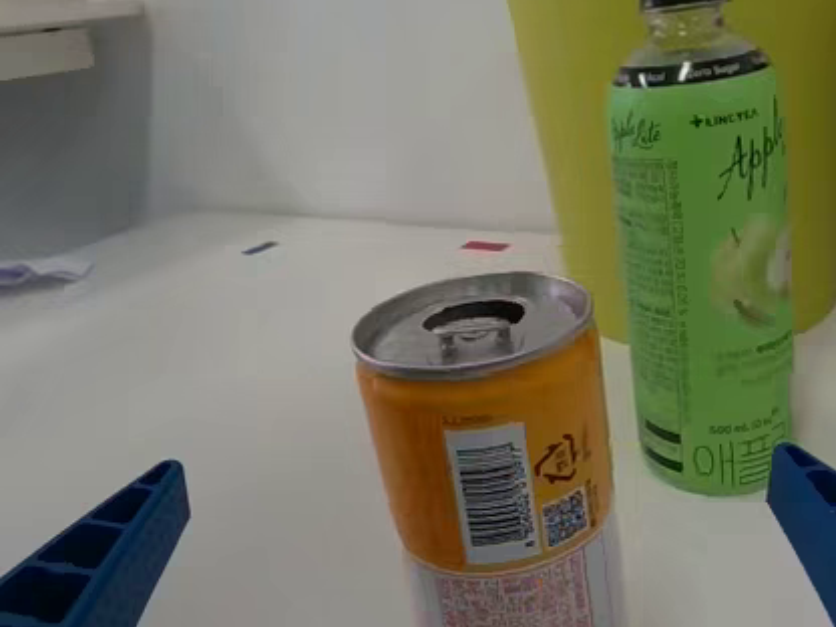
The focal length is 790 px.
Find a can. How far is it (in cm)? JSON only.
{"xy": [491, 431], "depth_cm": 14.7}
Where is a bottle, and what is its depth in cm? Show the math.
Position in the image: (698, 149)
Opposite edges: (619, 221), (785, 211)
Span in the image = √((785 - 619)² + (221 - 211)²) = 166 px
True span ≈ 5.8 cm
Depth = focal length · true span / span in the image = 790 · 5.8 / 166 = 27.6 cm
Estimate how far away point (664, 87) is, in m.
0.27
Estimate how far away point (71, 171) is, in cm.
110.5
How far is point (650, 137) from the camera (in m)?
0.27
